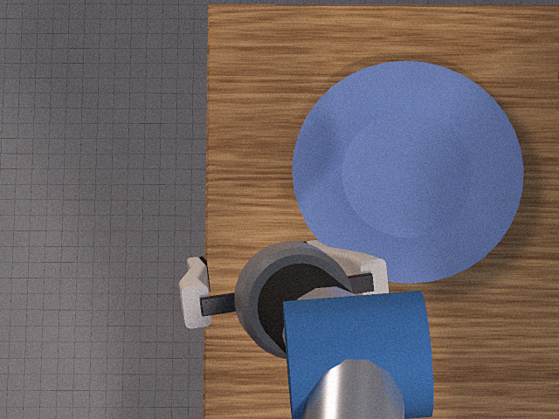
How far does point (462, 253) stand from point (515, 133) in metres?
0.103

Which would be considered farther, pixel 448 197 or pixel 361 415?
pixel 448 197

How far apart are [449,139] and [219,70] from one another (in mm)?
187

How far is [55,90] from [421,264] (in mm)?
850

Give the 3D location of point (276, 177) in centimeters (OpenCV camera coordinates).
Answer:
(-0.2, -2.5, 143.0)

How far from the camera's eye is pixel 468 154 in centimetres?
143.0

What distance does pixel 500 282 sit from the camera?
140.9 centimetres

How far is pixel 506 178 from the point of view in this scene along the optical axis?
1416mm

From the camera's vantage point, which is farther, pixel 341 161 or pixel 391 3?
pixel 391 3

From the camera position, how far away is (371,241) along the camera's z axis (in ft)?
4.618

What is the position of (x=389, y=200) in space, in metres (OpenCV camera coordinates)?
(0.084, -0.007, 1.421)

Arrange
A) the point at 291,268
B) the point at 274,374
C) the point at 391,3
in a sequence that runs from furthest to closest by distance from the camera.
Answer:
the point at 391,3, the point at 274,374, the point at 291,268

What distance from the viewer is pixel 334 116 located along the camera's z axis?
143.0 centimetres

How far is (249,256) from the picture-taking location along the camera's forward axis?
55.66 inches

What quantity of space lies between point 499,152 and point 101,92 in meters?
0.818

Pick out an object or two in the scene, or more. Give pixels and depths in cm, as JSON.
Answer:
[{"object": "plate", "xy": [409, 169], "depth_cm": 142.7}]

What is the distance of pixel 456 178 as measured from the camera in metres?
1.425

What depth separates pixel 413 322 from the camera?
0.978m
